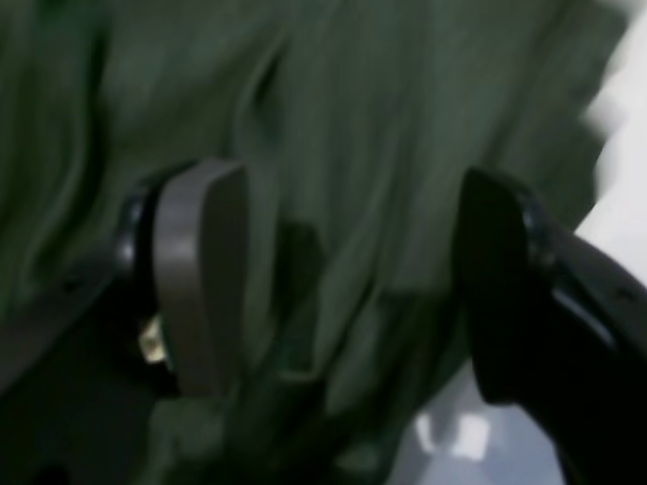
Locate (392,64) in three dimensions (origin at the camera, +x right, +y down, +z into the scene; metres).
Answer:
(0.022, -0.056, 0.171)

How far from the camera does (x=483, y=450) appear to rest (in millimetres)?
202

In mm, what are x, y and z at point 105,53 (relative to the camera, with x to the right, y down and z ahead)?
(-73, -63, 186)

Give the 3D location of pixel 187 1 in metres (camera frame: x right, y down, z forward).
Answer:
(-0.045, -0.080, 0.183)

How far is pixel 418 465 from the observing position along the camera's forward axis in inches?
8.07

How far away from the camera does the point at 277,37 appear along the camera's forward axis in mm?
176

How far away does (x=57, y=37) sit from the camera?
0.19m

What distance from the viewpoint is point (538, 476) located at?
200 mm

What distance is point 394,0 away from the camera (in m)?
0.17

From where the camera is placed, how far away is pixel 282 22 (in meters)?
0.18

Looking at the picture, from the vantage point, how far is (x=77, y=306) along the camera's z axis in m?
0.08

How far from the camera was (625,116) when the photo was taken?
0.19 metres
